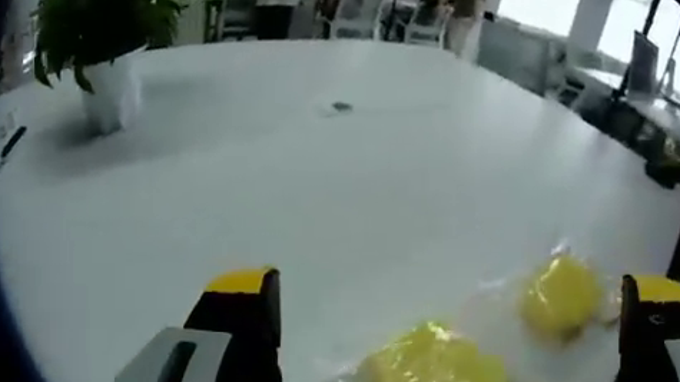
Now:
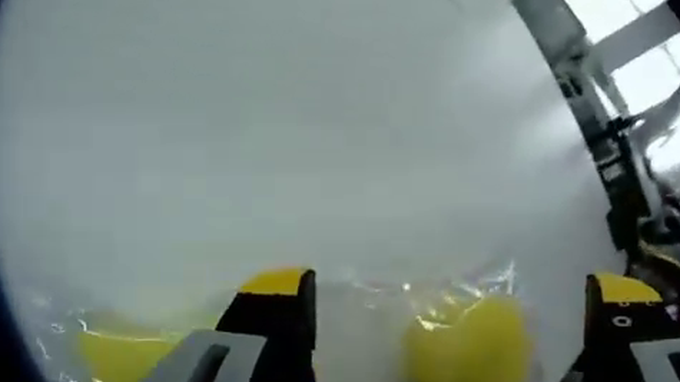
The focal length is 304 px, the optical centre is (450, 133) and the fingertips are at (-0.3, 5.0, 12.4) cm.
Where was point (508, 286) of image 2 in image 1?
[571, 250]
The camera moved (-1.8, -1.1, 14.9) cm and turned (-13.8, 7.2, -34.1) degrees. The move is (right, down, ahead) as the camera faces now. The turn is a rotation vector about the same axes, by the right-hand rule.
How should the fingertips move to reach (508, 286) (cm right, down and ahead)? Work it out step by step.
Same point in image 1: (571, 250)
Lens distortion: too large to triangulate
Estimated depth ≈ 24.3 cm
Right of the camera ≈ 5.2 cm
Down from the camera ≈ 13.6 cm
Offset = (right, down, depth) − fingertips = (5.2, 13.6, 24.3) − (-0.3, 5.0, 12.4) = (5.5, 8.6, 11.9) cm
Would the fingertips close on that exact spot? no
